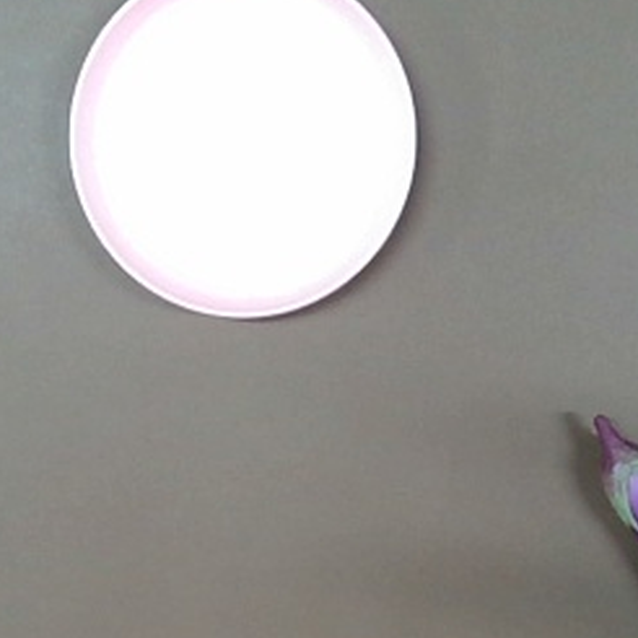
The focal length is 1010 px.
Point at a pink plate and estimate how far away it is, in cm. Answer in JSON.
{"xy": [239, 110], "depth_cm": 58.5}
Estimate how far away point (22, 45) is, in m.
0.590
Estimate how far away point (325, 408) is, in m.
0.627
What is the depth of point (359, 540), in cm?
64.5
